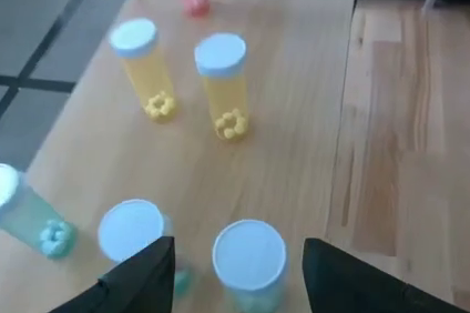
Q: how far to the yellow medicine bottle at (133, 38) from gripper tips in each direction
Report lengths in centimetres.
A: 5.4 cm left; 6.8 cm up; 11.8 cm forward
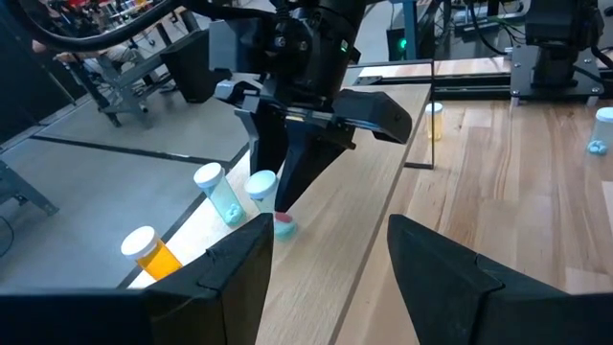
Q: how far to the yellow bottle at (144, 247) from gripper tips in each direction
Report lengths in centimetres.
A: 13.1 cm left; 7.2 cm down; 9.7 cm forward
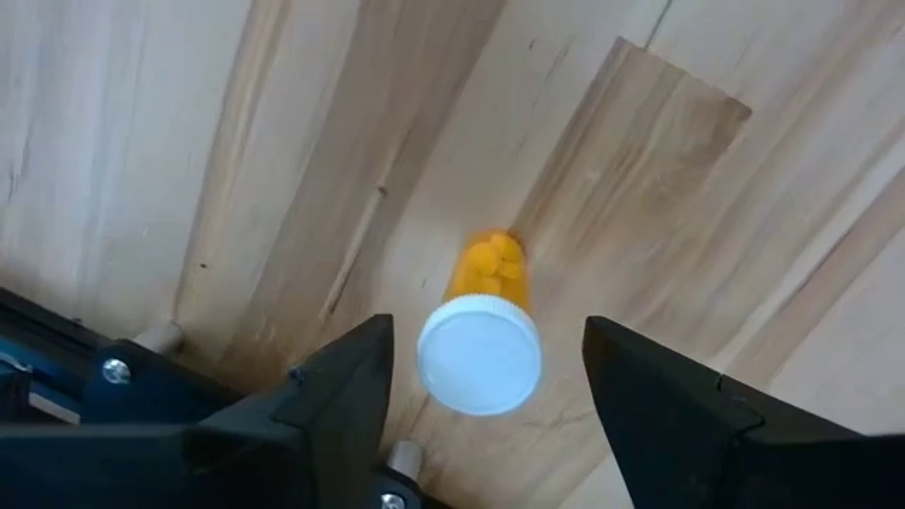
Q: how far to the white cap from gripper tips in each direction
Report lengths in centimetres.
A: 0.5 cm left; 0.0 cm down; 0.1 cm back
